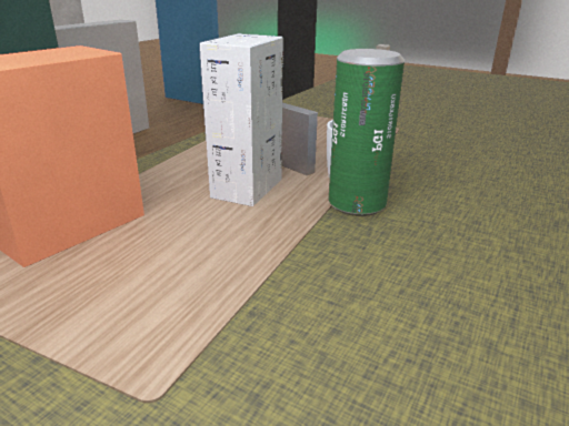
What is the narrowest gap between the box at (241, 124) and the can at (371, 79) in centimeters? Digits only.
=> 5.9
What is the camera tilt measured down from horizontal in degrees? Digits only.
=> 27
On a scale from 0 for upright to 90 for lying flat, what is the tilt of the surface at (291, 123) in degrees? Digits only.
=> 0
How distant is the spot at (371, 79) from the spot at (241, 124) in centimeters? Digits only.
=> 11.3
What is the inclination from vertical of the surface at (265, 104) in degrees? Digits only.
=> 0
